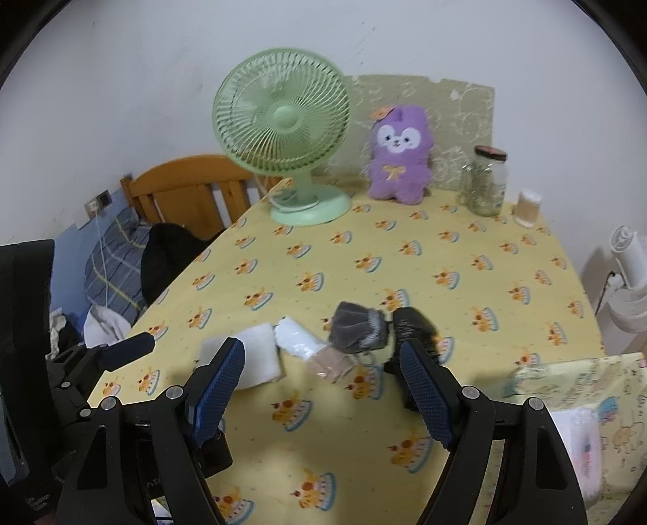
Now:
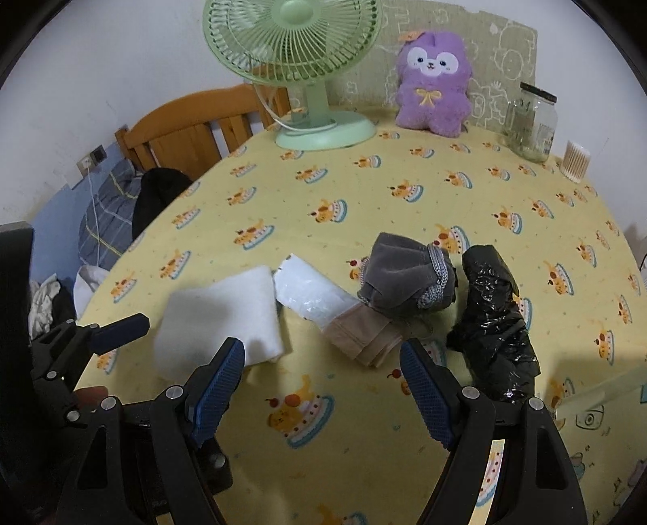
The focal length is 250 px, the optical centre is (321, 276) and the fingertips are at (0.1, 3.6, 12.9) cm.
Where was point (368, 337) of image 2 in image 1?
[332, 366]
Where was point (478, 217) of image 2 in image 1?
[420, 280]
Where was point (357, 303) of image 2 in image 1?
[326, 346]
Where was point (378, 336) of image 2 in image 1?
[337, 365]
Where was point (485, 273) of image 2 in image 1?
[404, 325]
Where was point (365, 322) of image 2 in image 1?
[330, 357]
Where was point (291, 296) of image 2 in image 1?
[285, 342]
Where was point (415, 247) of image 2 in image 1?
[360, 310]
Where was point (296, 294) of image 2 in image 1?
[289, 341]
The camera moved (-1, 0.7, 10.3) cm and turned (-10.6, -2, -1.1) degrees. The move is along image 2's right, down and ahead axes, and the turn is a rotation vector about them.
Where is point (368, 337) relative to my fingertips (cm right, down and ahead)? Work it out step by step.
In image 1: (332, 366)
Lens distortion: too large to triangulate
Estimated depth ~ 13.7 cm
Right of the camera ~ 2.7 cm
Down from the camera ~ 3.5 cm
From the fingertips = (right, down, depth) - fingertips = (2.7, 3.5, 13.7) - (0.1, 3.6, 12.9) = (2.6, -0.1, 0.8) cm
Between the fingers? maybe
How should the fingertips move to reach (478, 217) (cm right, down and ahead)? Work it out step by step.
In image 1: (420, 280)
Lens distortion: too large to triangulate
Estimated depth ~ 20.5 cm
Right of the camera ~ 15.4 cm
Down from the camera ~ -5.8 cm
From the fingertips = (right, down, depth) - fingertips = (15.4, -5.8, 20.5) - (0.1, 3.6, 12.9) = (15.3, -9.4, 7.6) cm
Between the fingers? no
